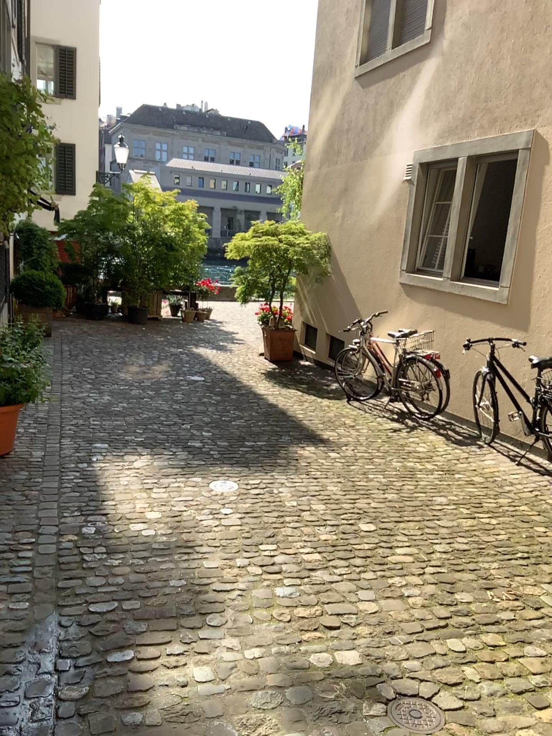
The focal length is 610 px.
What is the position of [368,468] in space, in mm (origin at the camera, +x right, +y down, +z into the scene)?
(679, 768, 4582)

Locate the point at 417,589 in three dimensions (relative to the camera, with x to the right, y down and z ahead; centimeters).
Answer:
(65, 104, 286)

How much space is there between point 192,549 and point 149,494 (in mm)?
789

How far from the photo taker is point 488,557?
10.6ft

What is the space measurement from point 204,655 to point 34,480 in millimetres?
2088

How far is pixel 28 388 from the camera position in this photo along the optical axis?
14.7 feet

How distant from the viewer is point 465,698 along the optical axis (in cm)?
213

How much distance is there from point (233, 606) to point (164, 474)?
1.69 metres

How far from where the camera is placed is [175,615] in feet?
8.21

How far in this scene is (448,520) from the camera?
12.1 ft

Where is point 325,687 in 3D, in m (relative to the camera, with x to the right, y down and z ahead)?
(0.17, 1.12, 2.14)

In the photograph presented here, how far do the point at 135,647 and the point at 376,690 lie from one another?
0.89 m

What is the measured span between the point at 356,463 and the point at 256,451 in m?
0.81

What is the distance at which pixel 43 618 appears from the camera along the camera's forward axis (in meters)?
2.43

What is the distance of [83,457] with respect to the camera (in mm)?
4383

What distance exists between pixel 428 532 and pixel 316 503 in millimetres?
711

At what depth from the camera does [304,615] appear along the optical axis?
8.46 ft

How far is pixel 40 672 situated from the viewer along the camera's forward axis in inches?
83.6
